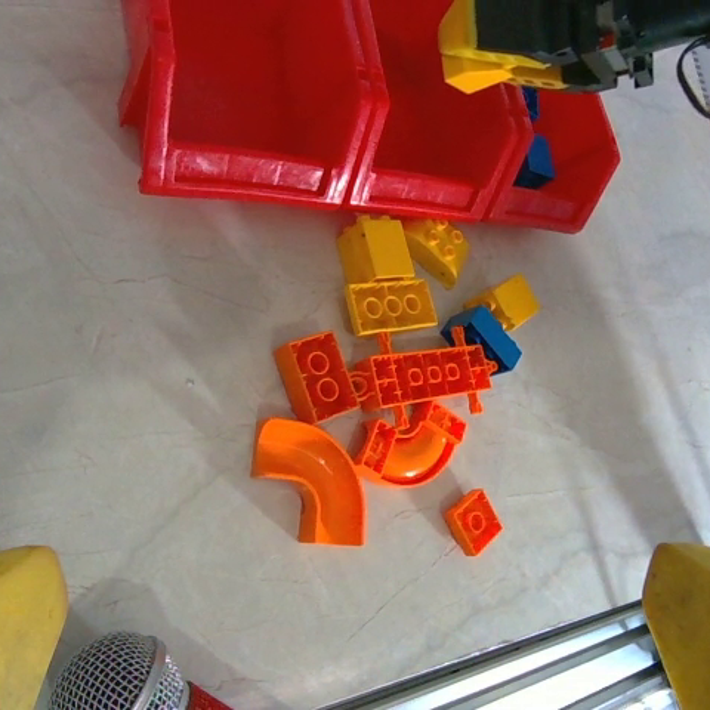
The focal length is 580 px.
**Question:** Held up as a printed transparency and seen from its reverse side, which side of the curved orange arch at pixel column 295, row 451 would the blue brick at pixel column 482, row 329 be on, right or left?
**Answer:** left

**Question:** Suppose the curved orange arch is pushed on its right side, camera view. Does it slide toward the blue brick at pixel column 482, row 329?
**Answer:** no

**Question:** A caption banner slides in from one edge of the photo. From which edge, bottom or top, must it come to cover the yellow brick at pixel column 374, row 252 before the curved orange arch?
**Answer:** top

